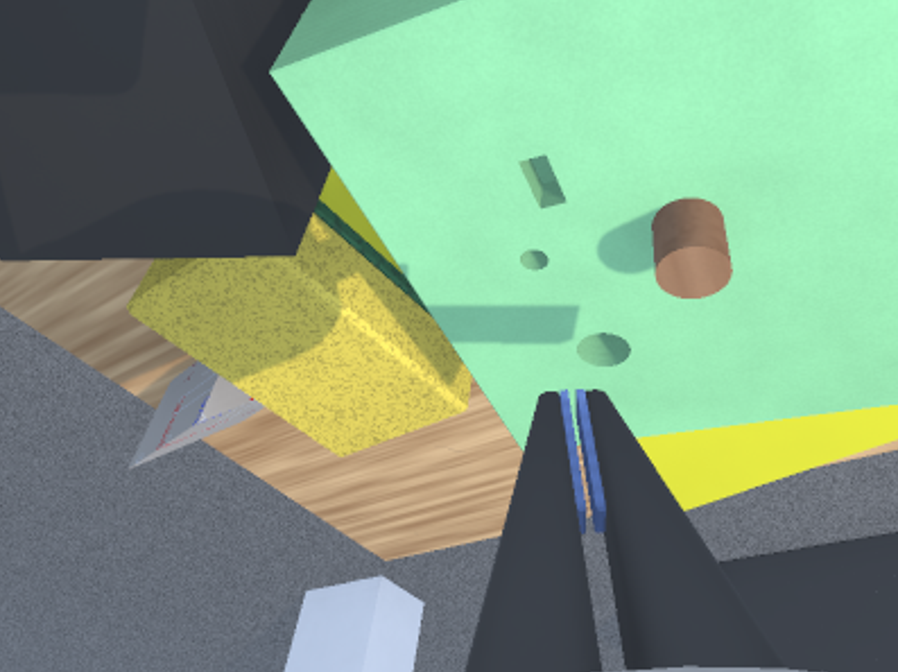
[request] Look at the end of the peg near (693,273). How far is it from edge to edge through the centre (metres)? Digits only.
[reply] 0.014
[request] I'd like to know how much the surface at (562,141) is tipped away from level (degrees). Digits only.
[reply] 0
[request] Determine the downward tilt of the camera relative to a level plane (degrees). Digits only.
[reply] 39
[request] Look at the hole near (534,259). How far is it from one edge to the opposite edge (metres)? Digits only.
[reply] 0.006
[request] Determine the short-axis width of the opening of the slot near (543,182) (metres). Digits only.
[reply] 0.006
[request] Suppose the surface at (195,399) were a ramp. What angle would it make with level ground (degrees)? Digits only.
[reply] 89
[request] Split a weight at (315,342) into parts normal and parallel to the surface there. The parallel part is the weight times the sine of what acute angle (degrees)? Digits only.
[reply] 0
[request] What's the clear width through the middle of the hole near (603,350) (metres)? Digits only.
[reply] 0.013
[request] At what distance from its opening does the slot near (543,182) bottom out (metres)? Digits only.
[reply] 0.008
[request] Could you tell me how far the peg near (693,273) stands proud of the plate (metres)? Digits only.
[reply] 0.014
